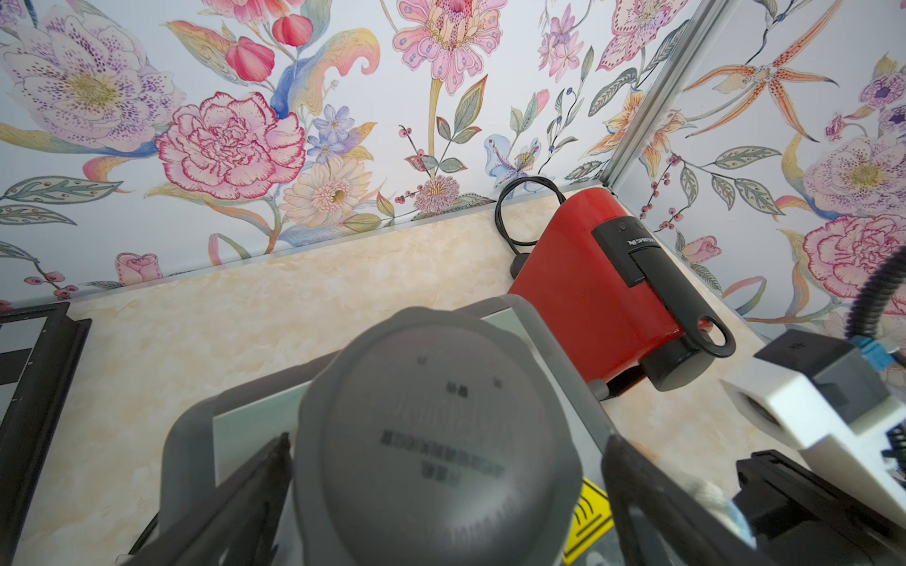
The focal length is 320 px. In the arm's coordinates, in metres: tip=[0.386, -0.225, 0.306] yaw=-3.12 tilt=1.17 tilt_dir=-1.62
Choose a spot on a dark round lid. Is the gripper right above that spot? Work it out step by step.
Dark round lid: pixel (439, 468)
Spot straight below the gripper: (449, 455)
Gap right in the picture ≈ -0.006 m
Gap up in the picture ≈ -0.009 m
Picture right, in the arm's axes = (cos(yaw), sin(yaw)) = (cos(-3.12), sin(-3.12)) = (-1.000, -0.022)
Picture up, in the arm's axes = (-sin(yaw), cos(yaw)) = (0.022, -1.000)
Move = gap right × picture right + gap up × picture up = -0.006 × (-1.000, -0.022) + (-0.009) × (0.022, -1.000) = (0.006, 0.009) m
Target = tip + move = (0.386, -0.225) + (0.006, 0.009) = (0.392, -0.216) m
Length of the move = √(0.006² + 0.009²) = 0.011 m
Lined up (within 0.02 m)? 0.011 < 0.02, so yes
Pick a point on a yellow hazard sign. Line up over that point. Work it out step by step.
Yellow hazard sign: pixel (592, 517)
Spot straight below the gripper: (449, 455)
Gap right in the picture ≈ 0.055 m
Gap up in the picture ≈ -0.012 m
Picture right, in the arm's axes = (cos(yaw), sin(yaw)) = (cos(-3.12), sin(-3.12)) = (-1.000, -0.022)
Picture up, in the arm's axes = (-sin(yaw), cos(yaw)) = (0.022, -1.000)
Move = gap right × picture right + gap up × picture up = 0.055 × (-1.000, -0.022) + (-0.012) × (0.022, -1.000) = (-0.055, 0.011) m
Target = tip + move = (0.386, -0.225) + (-0.055, 0.011) = (0.331, -0.214) m
Length of the move = √((-0.055)² + 0.011²) = 0.056 m
Lined up before moving (within 0.02 m)? 0.056 ≥ 0.02, so no
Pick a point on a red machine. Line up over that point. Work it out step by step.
Red machine: pixel (627, 317)
Spot straight below the gripper: (449, 455)
Gap right in the picture ≈ 0.188 m
Gap up in the picture ≈ 0.140 m
Picture right, in the arm's axes = (cos(yaw), sin(yaw)) = (cos(-3.12), sin(-3.12)) = (-1.000, -0.022)
Picture up, in the arm's axes = (-sin(yaw), cos(yaw)) = (0.022, -1.000)
Move = gap right × picture right + gap up × picture up = 0.188 × (-1.000, -0.022) + 0.140 × (0.022, -1.000) = (-0.185, -0.144) m
Target = tip + move = (0.386, -0.225) + (-0.185, -0.144) = (0.201, -0.369) m
Length of the move = √((-0.185)² + (-0.144)²) = 0.234 m
Lined up before moving (within 0.02 m)? 0.234 ≥ 0.02, so no
